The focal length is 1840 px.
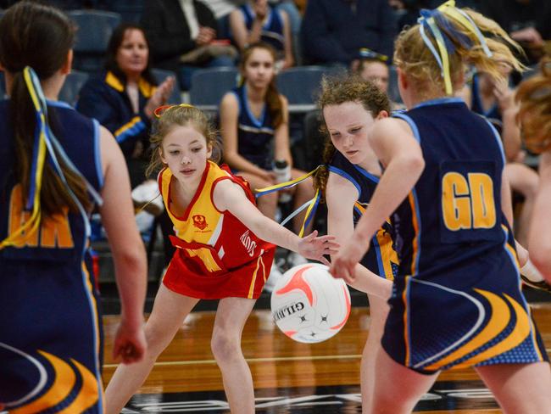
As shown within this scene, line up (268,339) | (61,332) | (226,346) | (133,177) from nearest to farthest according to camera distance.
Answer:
1. (61,332)
2. (226,346)
3. (268,339)
4. (133,177)

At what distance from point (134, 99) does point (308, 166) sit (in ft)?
5.95

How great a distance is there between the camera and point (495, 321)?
5.21 metres

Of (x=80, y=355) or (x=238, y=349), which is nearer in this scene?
(x=80, y=355)

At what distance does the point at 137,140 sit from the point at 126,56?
2.21ft

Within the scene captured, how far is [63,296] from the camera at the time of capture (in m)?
4.87

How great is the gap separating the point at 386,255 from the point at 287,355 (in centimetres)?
369

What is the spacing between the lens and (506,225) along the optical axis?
5498 millimetres

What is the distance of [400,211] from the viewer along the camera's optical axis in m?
5.49

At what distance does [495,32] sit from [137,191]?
8.45 meters

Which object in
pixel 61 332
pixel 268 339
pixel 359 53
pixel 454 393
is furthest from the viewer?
pixel 359 53

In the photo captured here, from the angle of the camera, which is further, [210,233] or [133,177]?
[133,177]

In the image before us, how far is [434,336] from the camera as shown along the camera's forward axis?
5.22 m

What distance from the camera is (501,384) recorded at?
5.21 m

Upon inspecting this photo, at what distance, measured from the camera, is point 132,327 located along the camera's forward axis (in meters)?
5.14

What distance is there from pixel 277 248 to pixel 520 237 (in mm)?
2215

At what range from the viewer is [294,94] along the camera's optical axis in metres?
17.1

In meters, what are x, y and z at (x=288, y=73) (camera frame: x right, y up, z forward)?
(0.12, 1.23, 16.98)

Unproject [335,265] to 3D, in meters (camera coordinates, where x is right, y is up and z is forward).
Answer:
(0.17, -0.16, 5.23)

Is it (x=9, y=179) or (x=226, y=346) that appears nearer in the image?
(x=9, y=179)

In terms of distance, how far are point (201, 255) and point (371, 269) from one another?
729mm

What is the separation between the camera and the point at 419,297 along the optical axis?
17.3 ft

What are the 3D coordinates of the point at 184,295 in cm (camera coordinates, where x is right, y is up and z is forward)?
(-38, -37, 775)
